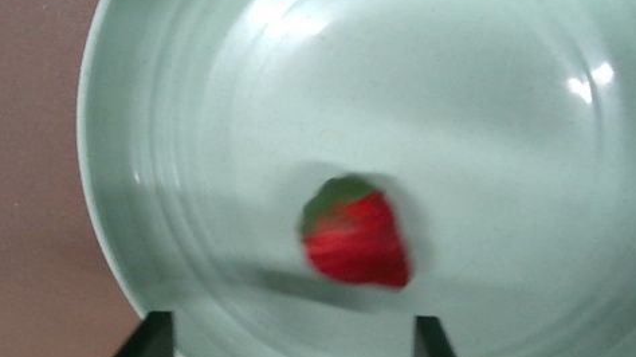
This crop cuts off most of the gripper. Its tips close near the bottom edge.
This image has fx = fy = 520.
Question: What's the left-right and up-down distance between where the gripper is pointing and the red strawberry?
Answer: You'd go 0.018 m right and 0.037 m up.

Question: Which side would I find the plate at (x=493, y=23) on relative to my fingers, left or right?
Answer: Pretty sure it's right.

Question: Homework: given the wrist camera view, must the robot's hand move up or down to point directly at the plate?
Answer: Up, in its own frame.

